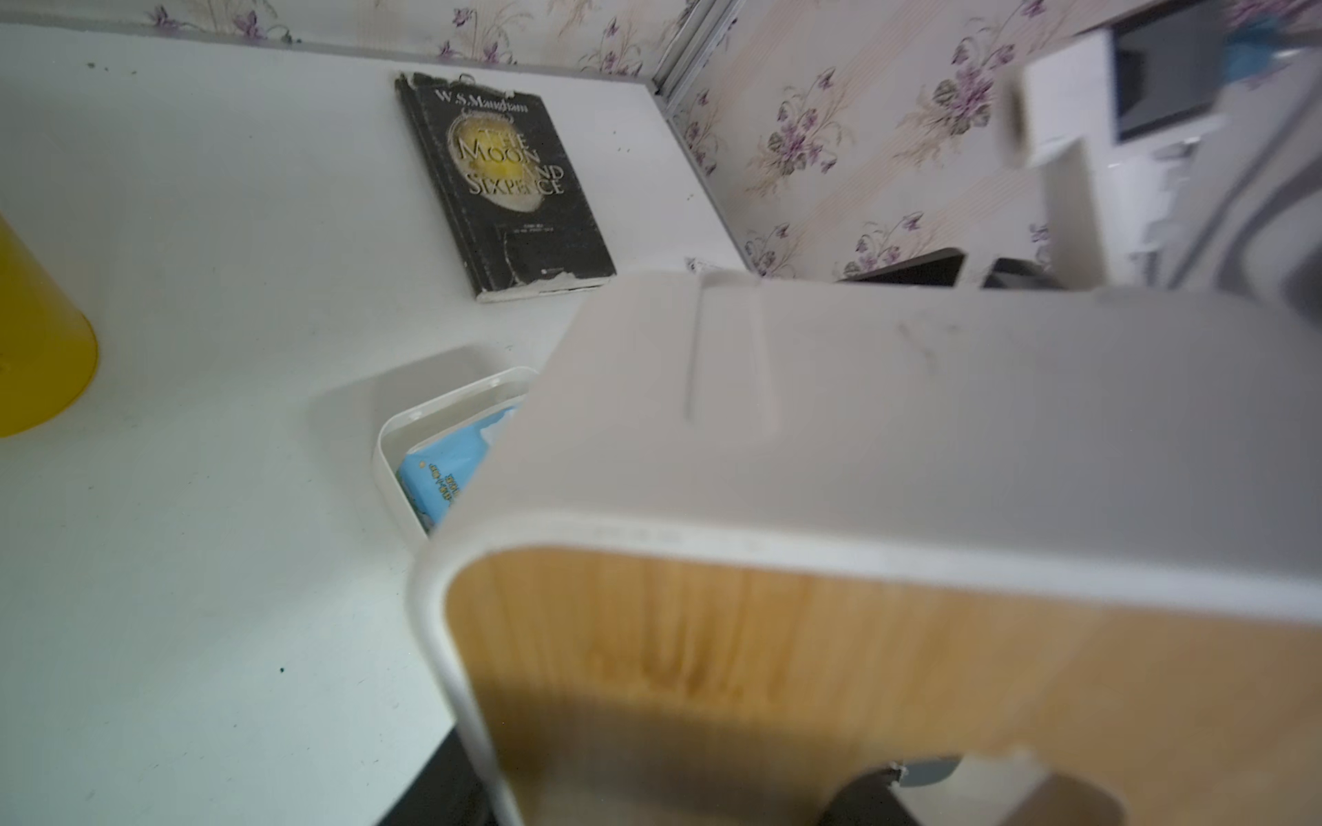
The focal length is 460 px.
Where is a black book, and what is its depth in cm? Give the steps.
Position in the image: (530, 242)
Opposite edges: (466, 76), (549, 292)
Size in pixels = sqrt((549 - 466)**2 + (292 - 76)**2) = 231 px
Physical size ~ 23.4 cm
Distance = focal length * physical size / size in pixels = 460 * 23.4 / 231 = 46.6 cm
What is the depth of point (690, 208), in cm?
64.6
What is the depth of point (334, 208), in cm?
37.4
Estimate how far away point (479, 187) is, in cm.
43.8
